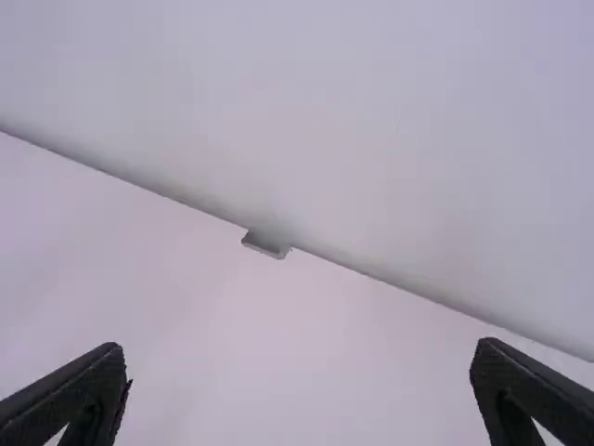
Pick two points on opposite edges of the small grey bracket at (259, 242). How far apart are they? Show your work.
Physical span ~ 6.5 cm
Edges: (244, 237), (287, 253)
Span in pixels = sqrt((287 - 244)**2 + (253 - 237)**2) = 46 px
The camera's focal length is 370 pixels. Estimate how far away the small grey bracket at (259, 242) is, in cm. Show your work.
Depth = focal length * physical span / span in pixels = 370 * 6.5 / 46 = 52.3 cm
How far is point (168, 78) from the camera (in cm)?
45.3
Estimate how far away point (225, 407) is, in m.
0.342
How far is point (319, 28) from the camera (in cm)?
34.9
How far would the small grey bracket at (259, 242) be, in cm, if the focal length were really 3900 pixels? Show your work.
Depth = focal length * physical span / span in pixels = 3900 * 6.5 / 46 = 551.1 cm
